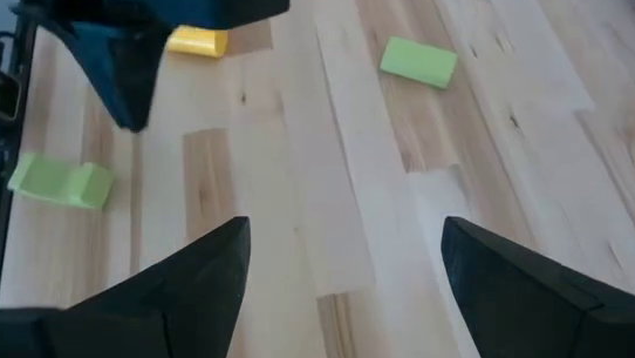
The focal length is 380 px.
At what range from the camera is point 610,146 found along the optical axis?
1.010 feet

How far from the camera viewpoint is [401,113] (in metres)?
0.326

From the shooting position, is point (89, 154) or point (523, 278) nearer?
point (523, 278)

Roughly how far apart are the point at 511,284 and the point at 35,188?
0.334 meters

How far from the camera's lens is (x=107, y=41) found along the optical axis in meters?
0.189

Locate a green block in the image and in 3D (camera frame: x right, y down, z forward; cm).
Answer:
(417,61), at (8.7, -10.2, 32.8)

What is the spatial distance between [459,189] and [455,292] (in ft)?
0.704

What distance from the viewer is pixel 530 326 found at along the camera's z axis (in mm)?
70

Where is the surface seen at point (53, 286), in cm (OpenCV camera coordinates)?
(-19.8, 8.1, 28.2)

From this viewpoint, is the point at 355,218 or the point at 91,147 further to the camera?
the point at 91,147

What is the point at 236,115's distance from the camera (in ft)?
1.086

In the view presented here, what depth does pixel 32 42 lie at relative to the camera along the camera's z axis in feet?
1.213

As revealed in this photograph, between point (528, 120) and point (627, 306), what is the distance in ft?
0.981

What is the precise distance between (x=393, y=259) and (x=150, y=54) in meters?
0.210

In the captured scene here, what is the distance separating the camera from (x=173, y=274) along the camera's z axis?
0.232ft

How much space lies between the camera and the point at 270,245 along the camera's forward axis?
287 mm

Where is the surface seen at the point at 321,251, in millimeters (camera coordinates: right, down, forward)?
(3, 54, 284)
